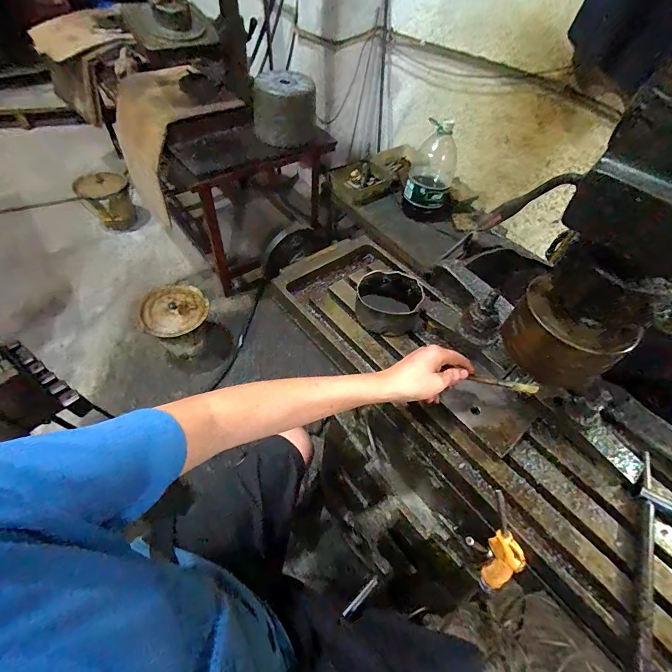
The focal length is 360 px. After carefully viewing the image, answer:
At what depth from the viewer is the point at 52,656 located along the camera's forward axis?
0.18 m

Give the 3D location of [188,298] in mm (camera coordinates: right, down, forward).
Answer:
(-586, -148, 1431)

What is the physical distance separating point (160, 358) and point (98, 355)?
0.785 ft

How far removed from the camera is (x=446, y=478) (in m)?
0.52

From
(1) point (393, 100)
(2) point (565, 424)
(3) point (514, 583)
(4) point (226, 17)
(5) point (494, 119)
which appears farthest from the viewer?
(1) point (393, 100)

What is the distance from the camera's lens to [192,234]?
73.03 inches

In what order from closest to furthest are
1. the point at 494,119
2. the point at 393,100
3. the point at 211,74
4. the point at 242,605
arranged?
the point at 242,605 → the point at 494,119 → the point at 211,74 → the point at 393,100

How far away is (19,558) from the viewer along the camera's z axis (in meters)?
0.20

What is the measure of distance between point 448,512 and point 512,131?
1573mm

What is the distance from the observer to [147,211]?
2100mm

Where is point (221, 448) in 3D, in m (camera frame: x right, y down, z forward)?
(-0.123, 0.121, 0.388)

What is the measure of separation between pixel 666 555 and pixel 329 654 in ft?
1.50

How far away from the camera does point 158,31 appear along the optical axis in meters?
1.30

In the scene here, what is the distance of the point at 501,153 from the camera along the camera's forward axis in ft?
5.19

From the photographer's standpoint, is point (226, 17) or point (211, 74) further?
point (211, 74)

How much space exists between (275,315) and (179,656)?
1.53 meters

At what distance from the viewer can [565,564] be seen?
43.8 cm

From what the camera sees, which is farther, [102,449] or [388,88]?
[388,88]

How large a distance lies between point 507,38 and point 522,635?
83.28 inches

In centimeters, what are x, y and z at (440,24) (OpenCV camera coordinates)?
(45.9, -137.5, 159.1)

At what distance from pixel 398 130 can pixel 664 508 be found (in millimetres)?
2062

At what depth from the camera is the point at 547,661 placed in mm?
1019

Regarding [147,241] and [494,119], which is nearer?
[494,119]
